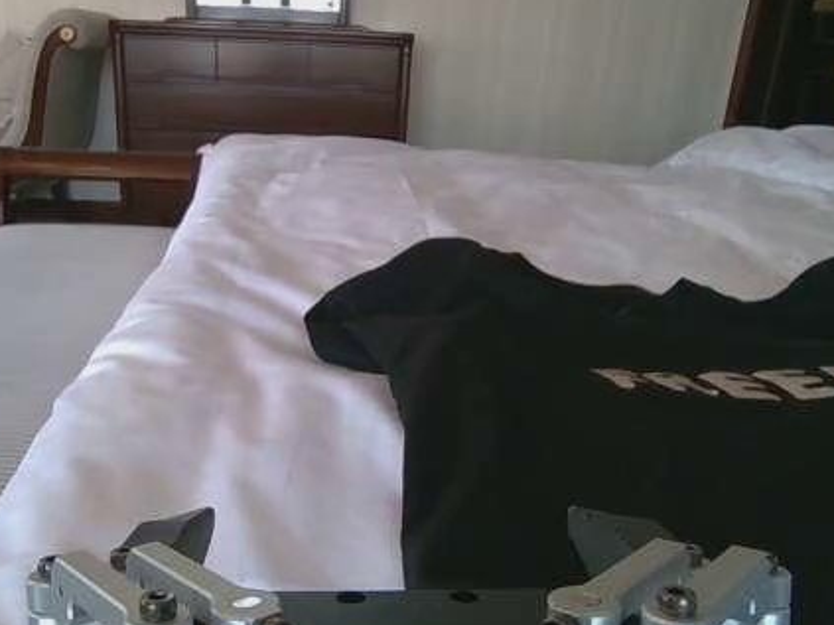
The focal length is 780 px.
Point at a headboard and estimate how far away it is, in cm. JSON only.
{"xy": [196, 83], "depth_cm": 300.0}
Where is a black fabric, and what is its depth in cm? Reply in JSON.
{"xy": [801, 422], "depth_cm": 46.4}
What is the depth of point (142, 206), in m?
3.086
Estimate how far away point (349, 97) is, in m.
3.052
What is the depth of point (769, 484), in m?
0.397
